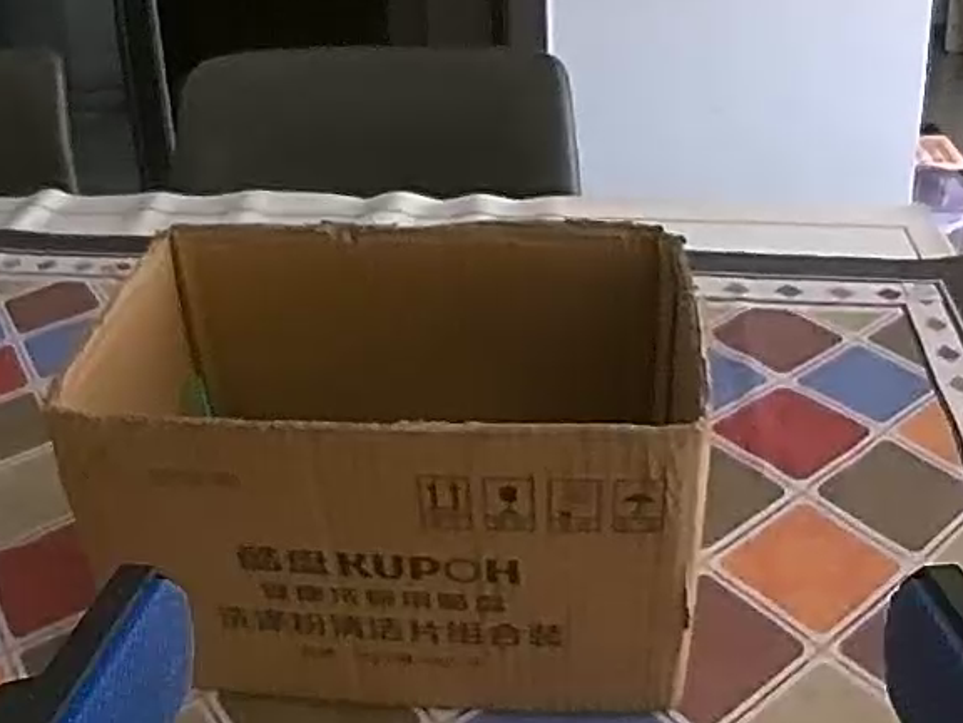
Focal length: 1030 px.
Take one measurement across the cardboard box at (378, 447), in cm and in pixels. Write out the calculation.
True size ≈ 20.2 cm
Opposite edges: (378, 230), (378, 702)
Apparent size = 702 − 230 = 472 px
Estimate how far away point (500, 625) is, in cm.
36.3
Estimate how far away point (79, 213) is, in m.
0.873
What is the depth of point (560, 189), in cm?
89.0
